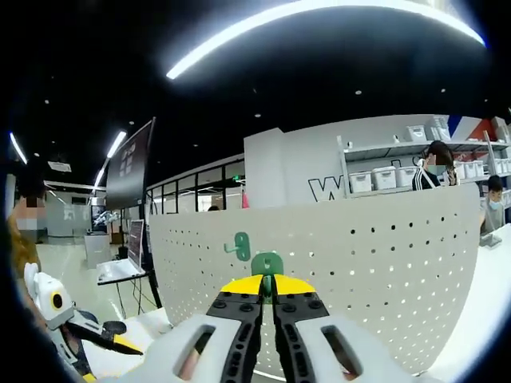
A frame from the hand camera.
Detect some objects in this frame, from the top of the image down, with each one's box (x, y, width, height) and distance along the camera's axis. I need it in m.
- large black display screen: [106, 120, 47, 91], 0.566 m
- white storage bin: [371, 166, 25, 24], 1.647 m
- white storage bin: [395, 166, 23, 22], 1.515 m
- white storage bin: [349, 172, 22, 21], 1.774 m

